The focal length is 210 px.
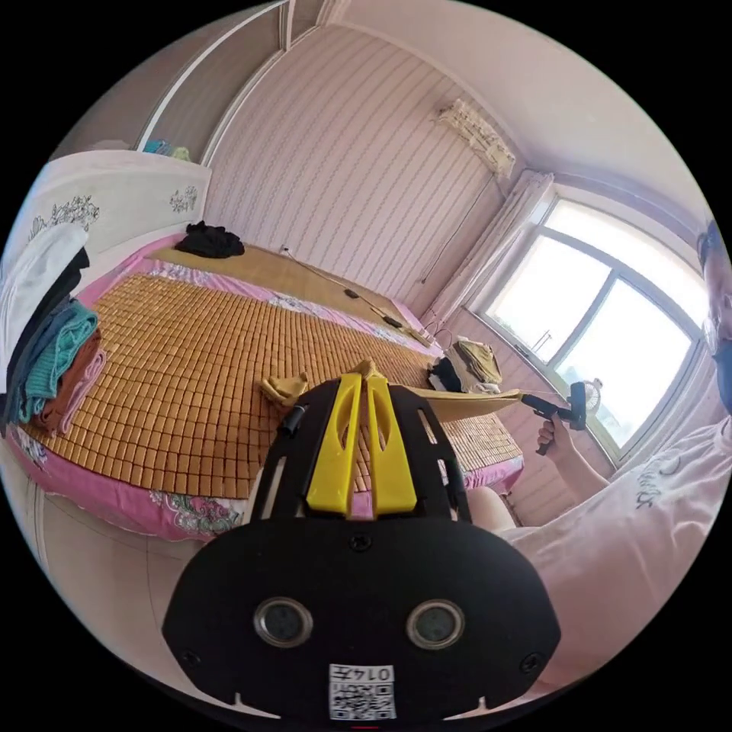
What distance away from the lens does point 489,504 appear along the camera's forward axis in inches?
21.14

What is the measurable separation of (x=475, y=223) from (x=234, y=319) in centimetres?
257.1

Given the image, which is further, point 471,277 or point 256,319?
point 471,277

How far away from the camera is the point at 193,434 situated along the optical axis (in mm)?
349

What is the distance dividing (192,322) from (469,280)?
2394mm

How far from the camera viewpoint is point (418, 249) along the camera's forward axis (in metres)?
2.03

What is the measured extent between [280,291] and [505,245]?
223.0 centimetres

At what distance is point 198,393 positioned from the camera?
41.6 centimetres

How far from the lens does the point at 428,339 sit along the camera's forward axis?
5.289ft

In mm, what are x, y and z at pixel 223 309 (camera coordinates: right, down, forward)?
(-568, -248, 705)

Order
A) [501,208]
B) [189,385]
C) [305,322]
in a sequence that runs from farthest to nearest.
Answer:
1. [501,208]
2. [305,322]
3. [189,385]

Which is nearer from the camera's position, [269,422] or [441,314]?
[269,422]

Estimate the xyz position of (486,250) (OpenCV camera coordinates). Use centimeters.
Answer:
(126.8, -132.5, 190.3)

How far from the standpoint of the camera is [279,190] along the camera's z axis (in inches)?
52.18

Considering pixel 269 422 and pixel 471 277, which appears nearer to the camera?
pixel 269 422

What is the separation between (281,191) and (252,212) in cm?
31.0

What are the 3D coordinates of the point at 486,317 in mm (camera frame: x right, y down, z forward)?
(1335, -627, 2178)

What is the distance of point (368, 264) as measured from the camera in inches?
79.71

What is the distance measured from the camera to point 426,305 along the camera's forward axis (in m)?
2.54

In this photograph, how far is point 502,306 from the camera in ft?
6.77

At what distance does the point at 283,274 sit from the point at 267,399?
1.12m

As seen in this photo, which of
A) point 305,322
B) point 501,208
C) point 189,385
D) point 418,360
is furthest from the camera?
point 501,208

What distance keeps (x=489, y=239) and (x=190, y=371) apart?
2.71 metres
